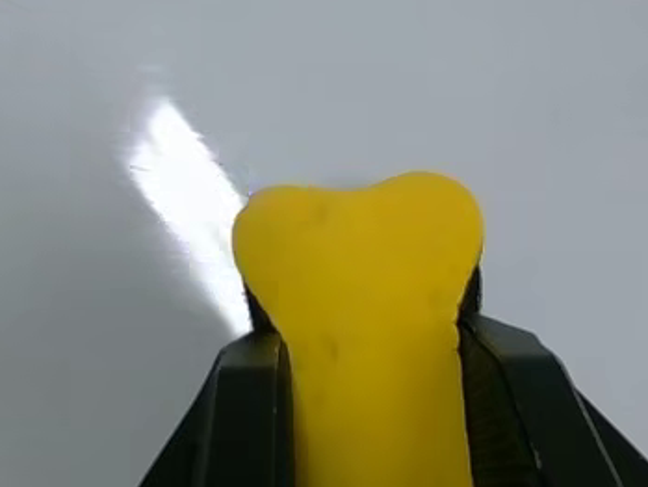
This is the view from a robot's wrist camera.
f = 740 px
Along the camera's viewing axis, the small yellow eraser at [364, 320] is 4 inches out.
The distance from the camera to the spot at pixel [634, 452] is 3 inches.
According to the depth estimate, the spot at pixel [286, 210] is 4 inches from the camera.
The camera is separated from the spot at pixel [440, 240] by 4 inches.
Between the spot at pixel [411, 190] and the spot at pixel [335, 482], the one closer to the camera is the spot at pixel [335, 482].
